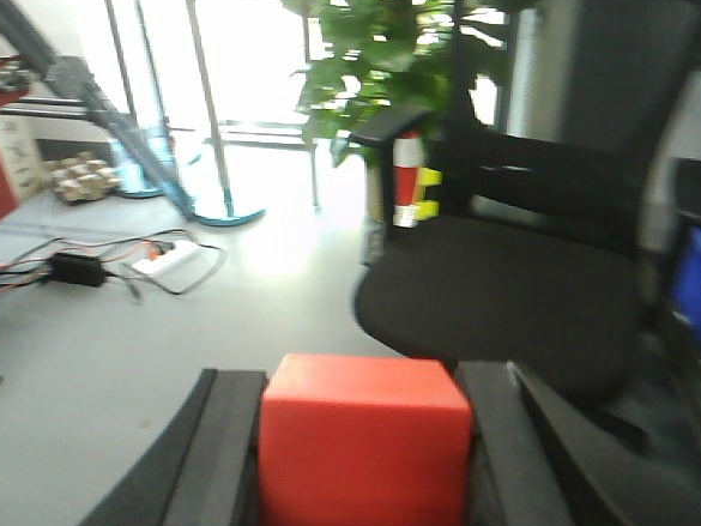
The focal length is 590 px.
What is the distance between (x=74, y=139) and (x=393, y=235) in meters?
1.916

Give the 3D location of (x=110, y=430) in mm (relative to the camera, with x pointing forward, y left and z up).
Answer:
(1405, 555, -389)

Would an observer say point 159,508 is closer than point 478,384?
Yes

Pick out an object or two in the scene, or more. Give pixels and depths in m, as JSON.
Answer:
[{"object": "magnetic block", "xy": [366, 457], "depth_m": 0.091}]

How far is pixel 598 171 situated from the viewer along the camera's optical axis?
115.4cm

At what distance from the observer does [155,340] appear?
5.473ft

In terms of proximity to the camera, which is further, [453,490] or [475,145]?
[475,145]

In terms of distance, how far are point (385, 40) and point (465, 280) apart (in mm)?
843

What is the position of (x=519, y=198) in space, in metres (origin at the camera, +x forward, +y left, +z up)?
(1.257, -0.358, 0.138)

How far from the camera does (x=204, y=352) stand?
1621mm

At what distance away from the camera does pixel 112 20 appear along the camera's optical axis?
203.2 centimetres

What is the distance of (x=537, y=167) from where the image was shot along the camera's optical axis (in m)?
1.213

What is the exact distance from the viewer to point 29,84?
1447 millimetres

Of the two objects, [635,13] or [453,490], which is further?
[635,13]

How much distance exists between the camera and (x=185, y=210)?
216.3cm

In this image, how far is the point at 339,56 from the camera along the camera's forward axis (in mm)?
1723

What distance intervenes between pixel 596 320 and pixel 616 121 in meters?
0.391

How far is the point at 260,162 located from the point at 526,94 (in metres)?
1.677
